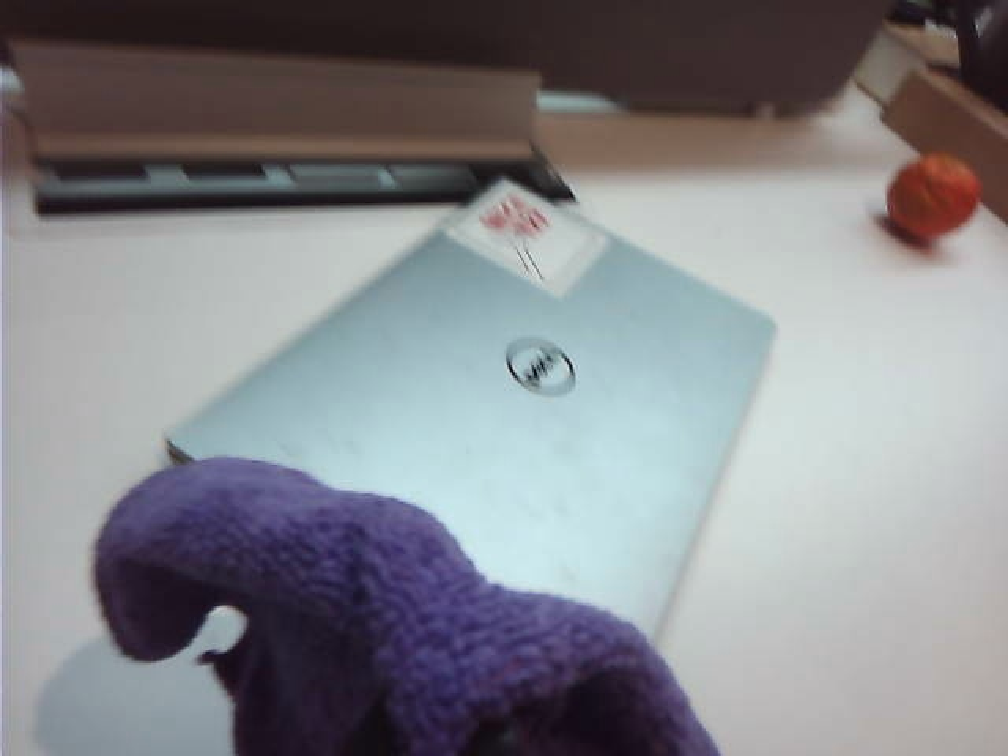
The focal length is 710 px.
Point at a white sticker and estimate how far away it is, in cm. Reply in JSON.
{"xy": [509, 224], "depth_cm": 50.0}
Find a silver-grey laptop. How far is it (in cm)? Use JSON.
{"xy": [561, 421], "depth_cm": 38.6}
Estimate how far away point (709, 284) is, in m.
0.51
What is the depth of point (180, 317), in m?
0.39
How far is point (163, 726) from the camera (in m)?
0.26
